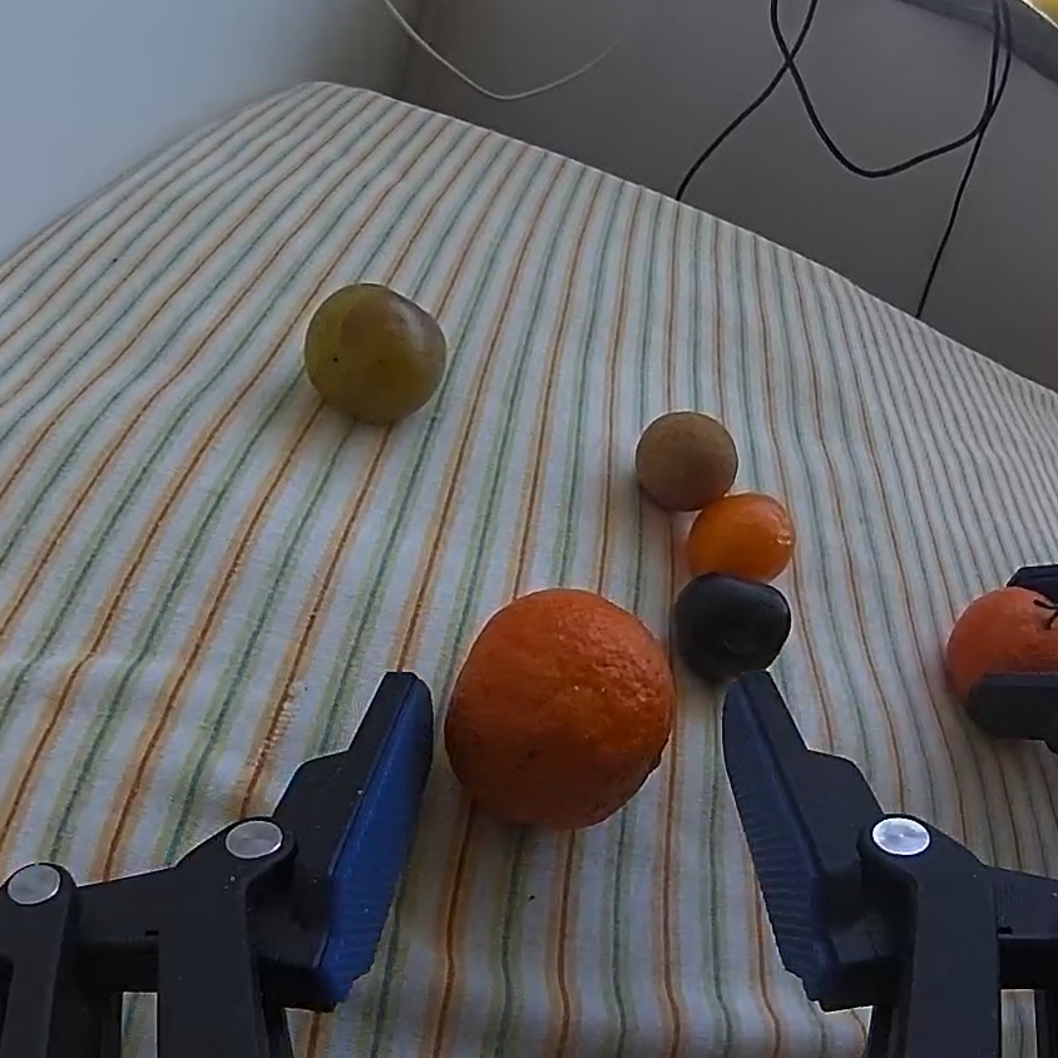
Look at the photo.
Query: To carry something from the bigger orange @ (557, 725) over to the tangerine @ (745, 533), which direction in the camera image does the arm travel, right or left?
Result: right
Query: To get the tangerine @ (745, 533) sliding away from the bigger orange @ (557, 725), which side of it do I hit, left or right, camera view?
Result: left
